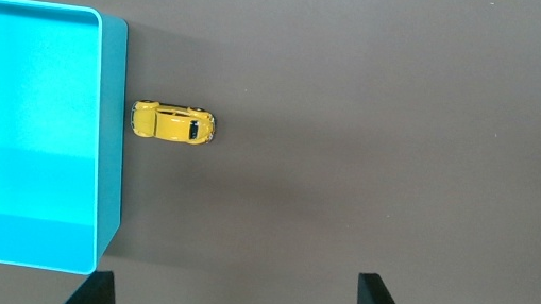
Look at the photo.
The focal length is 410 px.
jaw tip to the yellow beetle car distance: 14.9 inches
